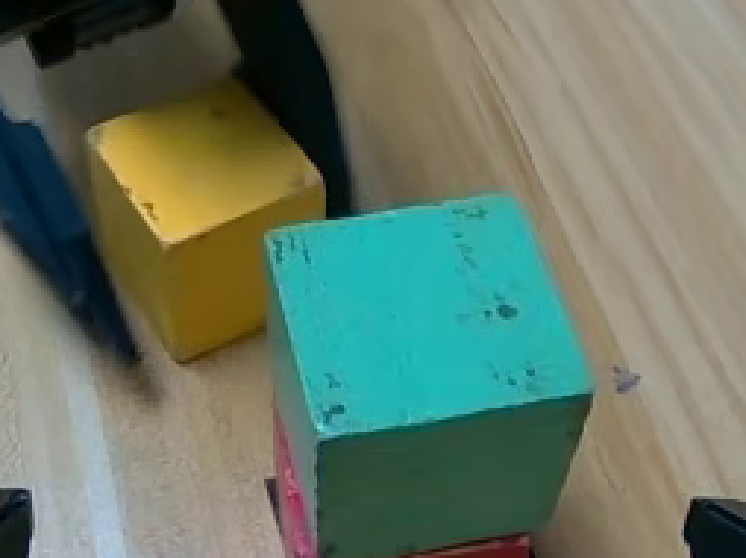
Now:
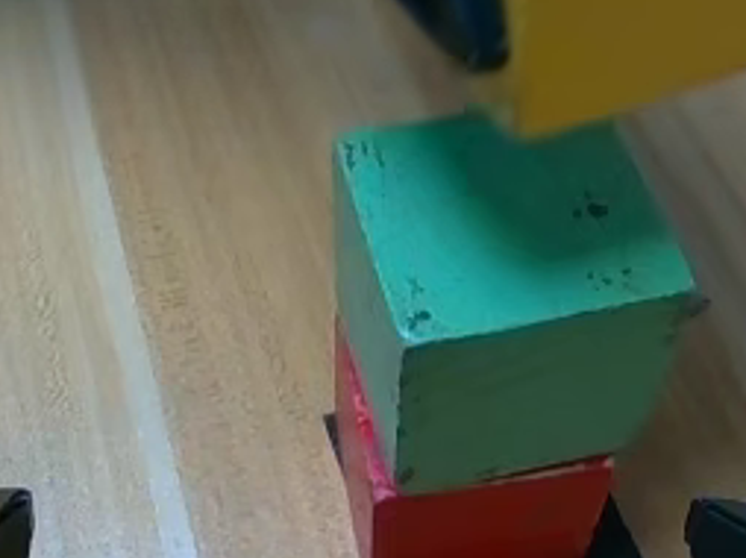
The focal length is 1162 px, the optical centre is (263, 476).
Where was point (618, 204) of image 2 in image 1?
[526, 306]
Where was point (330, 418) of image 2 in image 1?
[271, 482]
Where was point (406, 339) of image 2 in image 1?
[321, 431]
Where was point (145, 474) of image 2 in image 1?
[91, 531]
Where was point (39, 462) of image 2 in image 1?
out of view
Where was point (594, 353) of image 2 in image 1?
[502, 444]
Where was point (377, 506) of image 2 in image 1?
out of view
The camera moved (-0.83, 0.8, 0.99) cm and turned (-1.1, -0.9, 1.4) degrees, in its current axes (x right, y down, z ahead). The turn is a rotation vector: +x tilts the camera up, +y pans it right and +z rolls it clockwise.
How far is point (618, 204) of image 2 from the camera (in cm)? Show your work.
Same point in image 1: (526, 306)
Lens distortion: small
With the camera's turn undone = (526, 306) rotated by (1.1, 0.9, -1.4) degrees = (542, 276)
Parallax in x = 542 − 618 = -76 px
Pixels from centre = 542 − 263 = 279 px
Depth = (focal length × move right − pixels from centre × move ahead) / parallax = (1162 × (-0.83) − 279 × 0.99) / (-76) = (-964.46 − 276.21) / (-76) = -1240.67 / (-76) = 16.3 cm
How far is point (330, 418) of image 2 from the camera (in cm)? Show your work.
Same point in image 1: (271, 482)
Lens distortion: small
With the camera's turn undone = (271, 482) rotated by (1.1, 0.9, -1.4) degrees = (289, 459)
Parallax in x = 289 − 330 = -41 px
Pixels from centre = 289 − 263 = 26 px
Depth = (focal length × move right − pixels from centre × move ahead) / parallax = (1162 × (-0.83) − 26 × 0.99) / (-41) = (-964.46 − 25.74) / (-41) = -990.2 / (-41) = 24.2 cm
